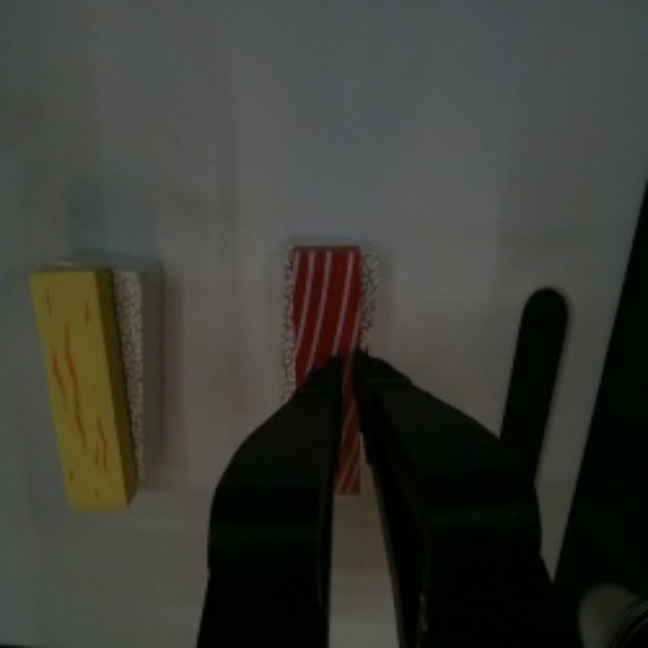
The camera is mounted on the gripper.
real distance the spot at [128, 522] to the salmon at [333, 312]	0.141 m
larger camera distance the spot at [128, 522] or the spot at [130, 273]	the spot at [128, 522]
the salmon at [333, 312] camera distance	0.159 m
